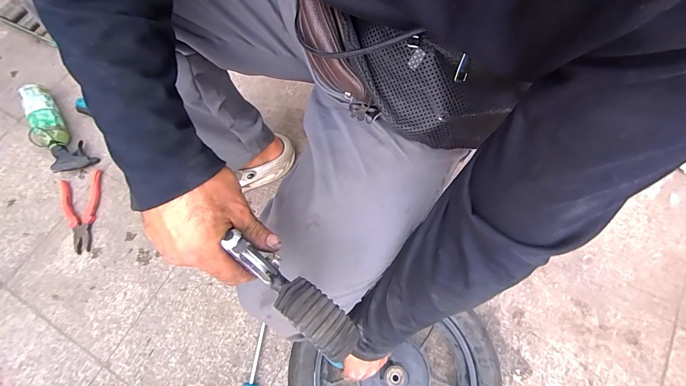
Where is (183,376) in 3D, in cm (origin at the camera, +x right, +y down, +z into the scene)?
(-29.8, 34.5, 62.1)

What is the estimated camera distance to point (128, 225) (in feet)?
2.397

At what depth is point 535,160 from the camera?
21.6 centimetres

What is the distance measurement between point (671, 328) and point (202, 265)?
0.833 metres

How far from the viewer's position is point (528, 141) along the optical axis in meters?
0.217

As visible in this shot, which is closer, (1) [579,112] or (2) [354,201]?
(1) [579,112]

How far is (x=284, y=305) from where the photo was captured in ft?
0.839

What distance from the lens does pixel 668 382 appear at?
1.928 ft

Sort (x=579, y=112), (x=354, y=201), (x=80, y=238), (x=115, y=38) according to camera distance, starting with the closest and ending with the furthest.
(x=579, y=112), (x=115, y=38), (x=354, y=201), (x=80, y=238)

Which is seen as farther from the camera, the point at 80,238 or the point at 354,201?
the point at 80,238

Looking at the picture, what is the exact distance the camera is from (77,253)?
0.710 m

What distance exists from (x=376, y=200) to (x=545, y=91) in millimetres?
205

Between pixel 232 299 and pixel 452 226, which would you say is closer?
pixel 452 226

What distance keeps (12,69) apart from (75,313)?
2.395 ft

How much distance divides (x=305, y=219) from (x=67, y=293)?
0.630 meters

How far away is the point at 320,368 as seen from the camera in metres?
0.569

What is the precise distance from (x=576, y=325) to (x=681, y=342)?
0.183 m

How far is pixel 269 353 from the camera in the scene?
2.065ft

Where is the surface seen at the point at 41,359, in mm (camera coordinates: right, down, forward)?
(-582, 322, 638)

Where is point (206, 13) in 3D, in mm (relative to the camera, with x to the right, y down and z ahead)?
(-161, -211, 390)

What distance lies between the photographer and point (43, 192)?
0.769m

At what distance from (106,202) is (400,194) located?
2.315 ft

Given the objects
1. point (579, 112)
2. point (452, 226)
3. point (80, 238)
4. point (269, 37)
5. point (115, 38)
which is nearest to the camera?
point (579, 112)
